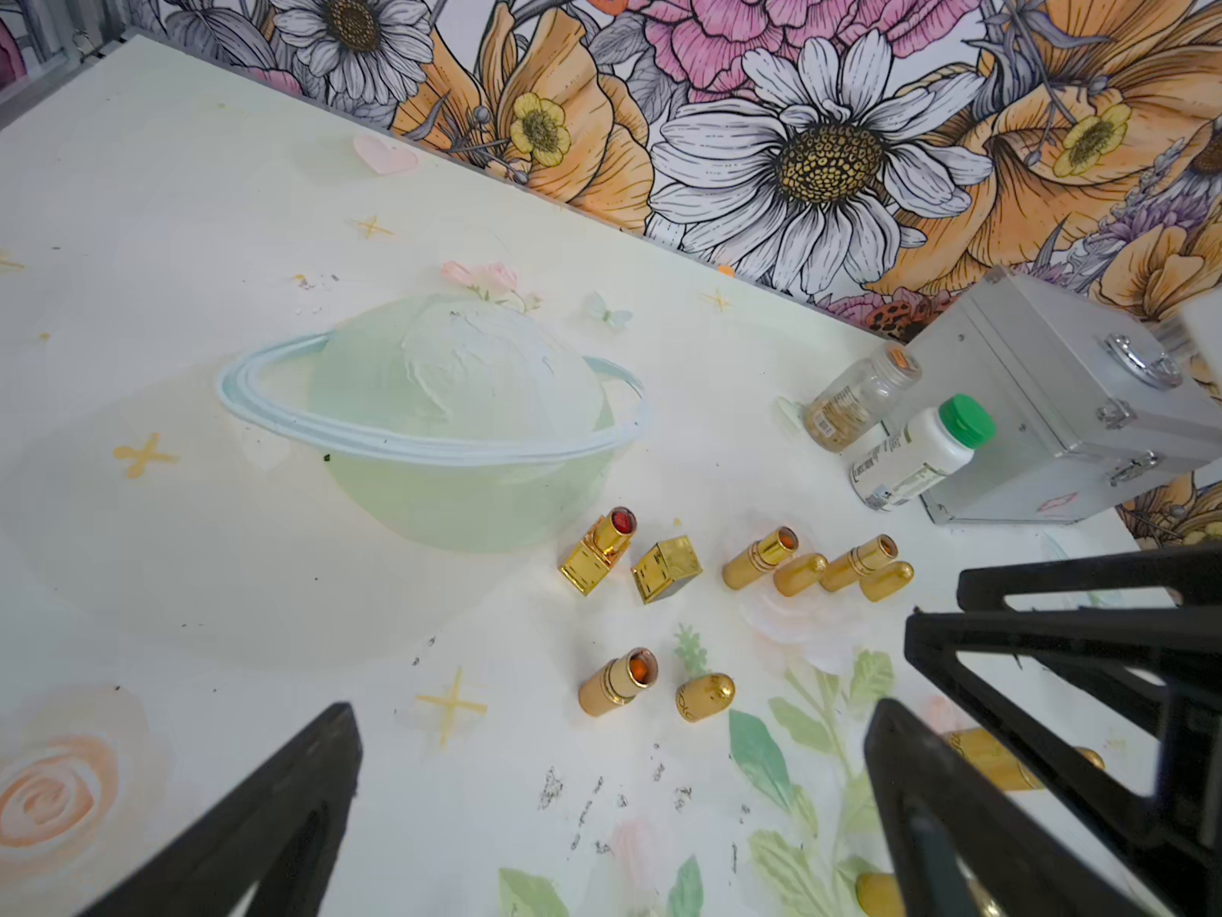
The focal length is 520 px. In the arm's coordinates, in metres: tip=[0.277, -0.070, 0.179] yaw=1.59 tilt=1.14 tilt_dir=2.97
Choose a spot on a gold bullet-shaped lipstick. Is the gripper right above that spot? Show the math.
Gold bullet-shaped lipstick: at (776, 546)
Going straight down, the gripper lands at: (459, 801)
Offset right in the picture ~ 0.159 m
Offset up in the picture ~ 0.124 m
Picture right, in the arm's axes = (cos(yaw), sin(yaw)) = (cos(1.59), sin(1.59)) = (-0.019, 1.000)
Picture up, in the arm's axes = (-sin(yaw), cos(yaw)) = (-1.000, -0.019)
Move = offset right * picture right + offset up * picture up = 0.159 * (-0.019, 1.000) + 0.124 * (-1.000, -0.019) = (-0.127, 0.157) m
Goal = tip + move = (0.277, -0.070) + (-0.127, 0.157) = (0.150, 0.087) m
Distance to move = sqrt((-0.127)**2 + 0.157**2) = 0.202 m
Lined up (within 0.02 m)? 0.202 >= 0.02, so no
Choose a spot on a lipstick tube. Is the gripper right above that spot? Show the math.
Lipstick tube: at (874, 553)
Going straight down, the gripper lands at: (459, 801)
Offset right in the picture ~ 0.246 m
Offset up in the picture ~ 0.136 m
Picture right, in the arm's axes = (cos(yaw), sin(yaw)) = (cos(1.59), sin(1.59)) = (-0.019, 1.000)
Picture up, in the arm's axes = (-sin(yaw), cos(yaw)) = (-1.000, -0.019)
Move = offset right * picture right + offset up * picture up = 0.246 * (-0.019, 1.000) + 0.136 * (-1.000, -0.019) = (-0.141, 0.243) m
Goal = tip + move = (0.277, -0.070) + (-0.141, 0.243) = (0.136, 0.173) m
Distance to move = sqrt((-0.141)**2 + 0.243**2) = 0.281 m
Lined up (within 0.02 m)? 0.281 >= 0.02, so no
